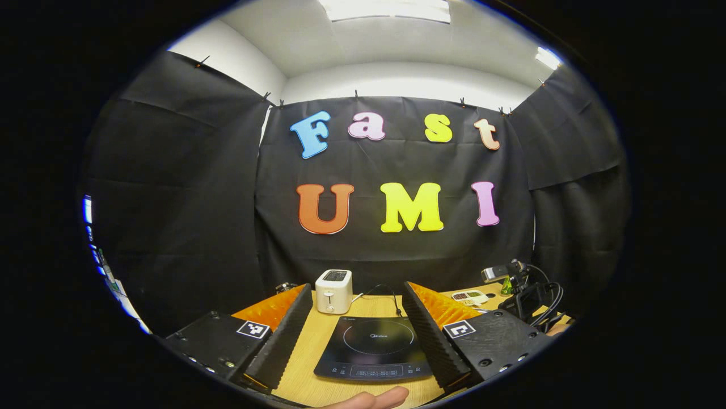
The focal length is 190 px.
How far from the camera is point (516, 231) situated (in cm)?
83.0

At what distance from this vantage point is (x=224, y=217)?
0.739 m

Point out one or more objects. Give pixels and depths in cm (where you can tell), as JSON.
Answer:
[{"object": "toaster", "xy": [333, 291], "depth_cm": 59.1}, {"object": "cooktop", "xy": [374, 346]}]

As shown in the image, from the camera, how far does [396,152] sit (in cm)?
101.1

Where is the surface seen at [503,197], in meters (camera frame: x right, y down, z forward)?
(0.902, -0.073, 0.896)

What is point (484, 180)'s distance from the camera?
0.932 m

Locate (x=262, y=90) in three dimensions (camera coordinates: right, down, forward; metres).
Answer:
(-0.828, -1.109, 1.030)

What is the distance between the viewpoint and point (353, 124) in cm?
103.6

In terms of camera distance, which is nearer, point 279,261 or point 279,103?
point 279,261

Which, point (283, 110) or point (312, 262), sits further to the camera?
point (283, 110)

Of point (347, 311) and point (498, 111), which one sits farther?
point (498, 111)

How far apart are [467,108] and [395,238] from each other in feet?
4.019

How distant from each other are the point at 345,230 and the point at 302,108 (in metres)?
1.024

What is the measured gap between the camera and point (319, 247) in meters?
0.928

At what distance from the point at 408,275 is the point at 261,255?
848mm

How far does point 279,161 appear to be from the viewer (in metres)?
1.007

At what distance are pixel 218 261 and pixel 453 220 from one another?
4.169 feet

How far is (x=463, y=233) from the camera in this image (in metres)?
0.894
